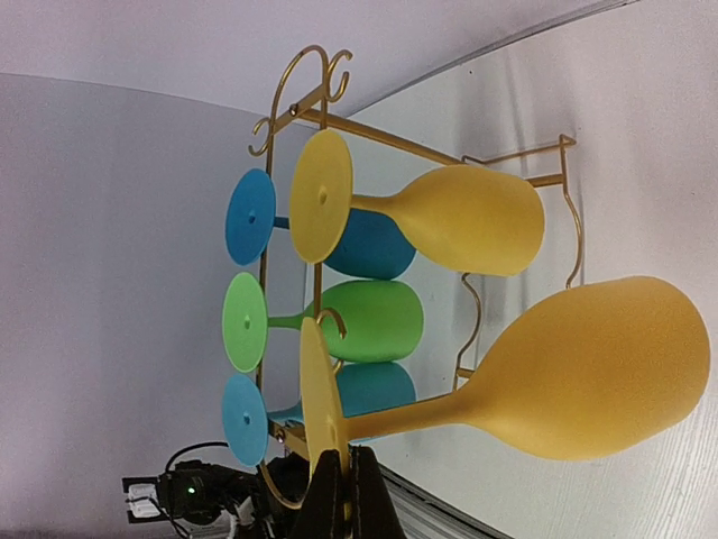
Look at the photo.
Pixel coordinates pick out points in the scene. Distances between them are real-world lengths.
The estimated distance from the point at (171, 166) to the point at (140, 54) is 10.2 inches.
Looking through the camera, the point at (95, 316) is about 26.4 inches away.
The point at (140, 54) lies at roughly 22.1 inches from the camera.
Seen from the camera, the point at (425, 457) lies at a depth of 22.2 inches.
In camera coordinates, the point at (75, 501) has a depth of 24.0 inches.
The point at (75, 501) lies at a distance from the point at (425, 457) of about 30.6 inches.
